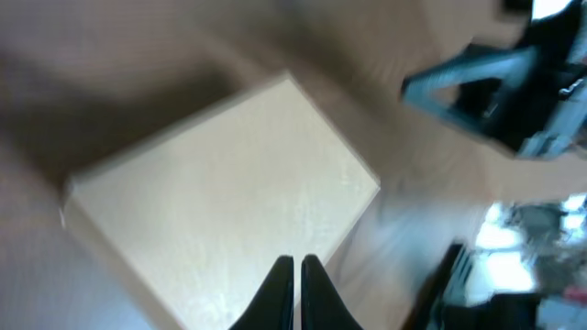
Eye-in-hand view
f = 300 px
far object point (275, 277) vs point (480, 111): point (480, 111)
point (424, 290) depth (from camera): 532 millimeters
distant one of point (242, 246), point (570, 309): point (570, 309)
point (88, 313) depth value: 226 millimeters
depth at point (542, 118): 196 millimeters
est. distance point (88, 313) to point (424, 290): 508 millimeters
